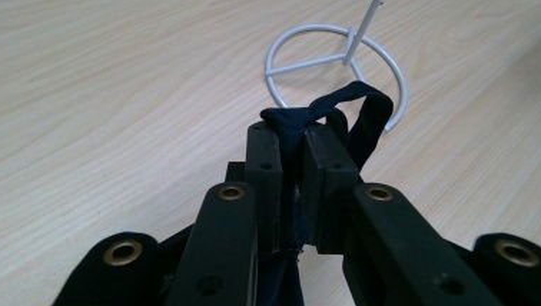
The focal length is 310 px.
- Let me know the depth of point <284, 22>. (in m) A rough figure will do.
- 0.32 m.
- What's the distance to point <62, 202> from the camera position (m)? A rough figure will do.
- 0.20 m.
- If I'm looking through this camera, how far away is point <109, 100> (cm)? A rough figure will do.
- 24 cm.
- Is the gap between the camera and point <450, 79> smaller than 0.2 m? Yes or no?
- No.
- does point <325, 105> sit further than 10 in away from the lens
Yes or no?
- No.
